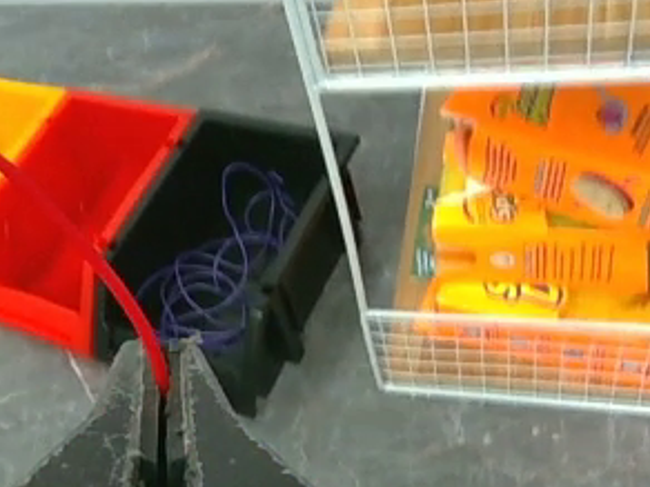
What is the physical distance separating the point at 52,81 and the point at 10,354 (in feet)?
0.995

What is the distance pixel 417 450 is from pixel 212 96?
358 millimetres

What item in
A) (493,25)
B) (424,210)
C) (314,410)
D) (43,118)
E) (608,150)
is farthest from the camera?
(43,118)

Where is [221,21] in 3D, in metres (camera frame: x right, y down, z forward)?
(-0.095, -0.202, 0.789)

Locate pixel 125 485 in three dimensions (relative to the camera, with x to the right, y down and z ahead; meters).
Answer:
(-0.019, 0.023, 0.082)

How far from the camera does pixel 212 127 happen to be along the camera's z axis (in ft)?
1.931

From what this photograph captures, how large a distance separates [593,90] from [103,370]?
34.3 cm

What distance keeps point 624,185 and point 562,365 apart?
0.108 meters

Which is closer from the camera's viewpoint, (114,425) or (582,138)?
(114,425)

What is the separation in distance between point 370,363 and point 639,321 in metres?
0.151

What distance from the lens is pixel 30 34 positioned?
84.7 cm

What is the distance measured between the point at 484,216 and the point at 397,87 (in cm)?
15.1

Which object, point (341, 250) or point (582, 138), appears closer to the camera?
point (582, 138)

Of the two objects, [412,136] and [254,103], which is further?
[254,103]

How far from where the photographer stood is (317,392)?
53.4cm

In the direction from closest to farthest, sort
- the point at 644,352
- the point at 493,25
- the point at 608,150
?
the point at 493,25 → the point at 608,150 → the point at 644,352

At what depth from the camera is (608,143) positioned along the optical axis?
0.422 meters

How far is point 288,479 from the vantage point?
90 mm

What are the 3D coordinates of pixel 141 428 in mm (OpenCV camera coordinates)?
(-23, 23, 105)

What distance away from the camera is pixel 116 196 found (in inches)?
26.36

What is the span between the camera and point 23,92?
661 millimetres

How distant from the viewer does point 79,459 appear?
92 millimetres

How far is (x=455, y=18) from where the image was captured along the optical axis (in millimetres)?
329
